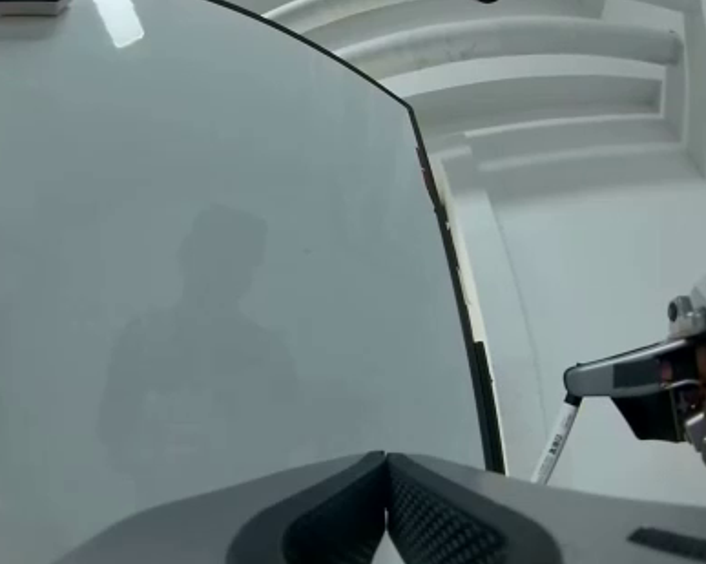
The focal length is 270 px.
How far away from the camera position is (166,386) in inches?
6.51

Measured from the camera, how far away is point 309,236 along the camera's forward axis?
0.29 meters

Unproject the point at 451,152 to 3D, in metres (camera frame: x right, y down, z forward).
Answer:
(0.320, -0.443, 0.858)

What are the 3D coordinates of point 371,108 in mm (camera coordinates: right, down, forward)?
(29, -332, 490)

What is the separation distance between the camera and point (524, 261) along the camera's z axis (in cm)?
69.4

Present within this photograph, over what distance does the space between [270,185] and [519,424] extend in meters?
0.70

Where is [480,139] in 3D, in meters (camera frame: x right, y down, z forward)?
(0.444, -0.525, 0.887)

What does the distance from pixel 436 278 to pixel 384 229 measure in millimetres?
113

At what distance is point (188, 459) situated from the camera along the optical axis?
15.3 centimetres

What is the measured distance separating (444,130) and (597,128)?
595 mm

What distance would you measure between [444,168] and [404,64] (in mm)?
357

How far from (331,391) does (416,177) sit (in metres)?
0.41

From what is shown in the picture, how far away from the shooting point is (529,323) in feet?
2.08

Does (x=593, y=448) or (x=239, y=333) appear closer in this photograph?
(x=239, y=333)

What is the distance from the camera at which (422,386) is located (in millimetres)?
303

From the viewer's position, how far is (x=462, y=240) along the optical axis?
745 mm

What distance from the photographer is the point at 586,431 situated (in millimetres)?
481

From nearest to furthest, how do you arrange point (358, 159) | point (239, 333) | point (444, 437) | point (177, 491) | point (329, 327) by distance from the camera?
point (177, 491) → point (239, 333) → point (329, 327) → point (444, 437) → point (358, 159)

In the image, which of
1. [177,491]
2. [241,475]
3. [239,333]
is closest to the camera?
[177,491]

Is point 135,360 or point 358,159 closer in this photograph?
point 135,360

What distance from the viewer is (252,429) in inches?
7.30

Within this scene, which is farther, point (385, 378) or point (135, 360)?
point (385, 378)

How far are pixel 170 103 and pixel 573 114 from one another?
4.128 feet
